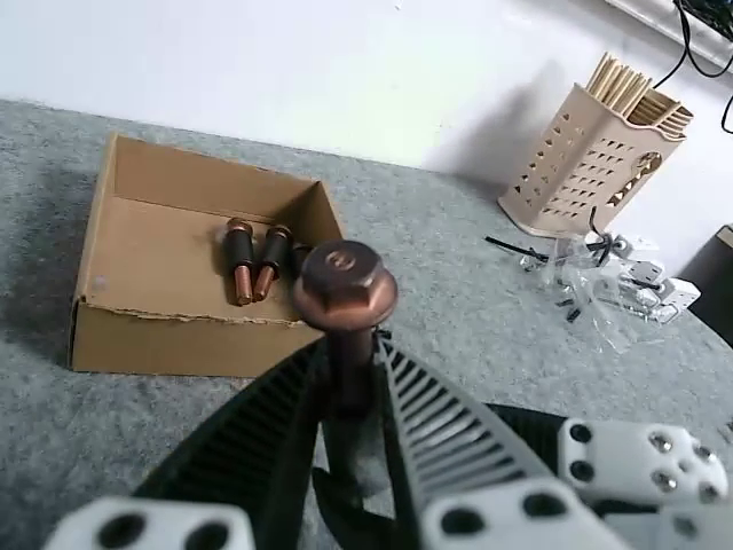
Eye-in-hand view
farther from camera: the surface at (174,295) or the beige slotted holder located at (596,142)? beige slotted holder located at (596,142)
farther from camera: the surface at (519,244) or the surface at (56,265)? surface at (519,244)
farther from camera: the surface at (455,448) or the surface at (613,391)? surface at (613,391)
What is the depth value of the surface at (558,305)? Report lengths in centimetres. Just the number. 47.4
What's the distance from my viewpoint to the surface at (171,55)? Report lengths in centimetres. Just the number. 43.0
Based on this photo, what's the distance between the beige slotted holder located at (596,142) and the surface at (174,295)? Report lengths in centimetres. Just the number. 41.3
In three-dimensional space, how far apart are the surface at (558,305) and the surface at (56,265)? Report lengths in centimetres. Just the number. 39.6
